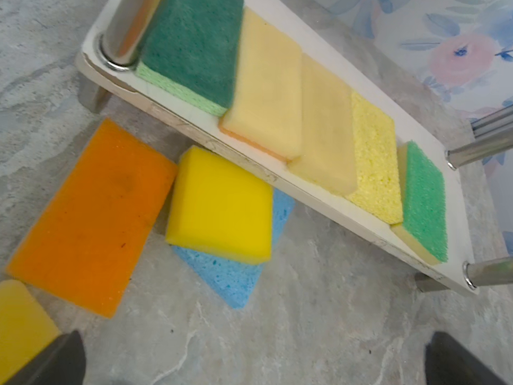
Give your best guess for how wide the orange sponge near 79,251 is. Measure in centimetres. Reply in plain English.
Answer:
The true width of the orange sponge near 79,251 is 6.6 cm.
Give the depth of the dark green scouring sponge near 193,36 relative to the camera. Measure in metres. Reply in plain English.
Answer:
Seen from the camera, the dark green scouring sponge near 193,36 lies at a depth of 0.266 m.
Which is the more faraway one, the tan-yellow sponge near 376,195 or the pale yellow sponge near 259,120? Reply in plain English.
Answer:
Of the tan-yellow sponge near 376,195 and the pale yellow sponge near 259,120, the more distant from the viewpoint is the tan-yellow sponge.
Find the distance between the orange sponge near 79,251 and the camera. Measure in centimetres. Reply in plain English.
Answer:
The orange sponge near 79,251 appears at a camera distance of 22.9 cm.
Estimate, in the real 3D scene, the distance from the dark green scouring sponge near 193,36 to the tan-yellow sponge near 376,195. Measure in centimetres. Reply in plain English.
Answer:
From the dark green scouring sponge near 193,36 to the tan-yellow sponge near 376,195 it is 21.9 cm.
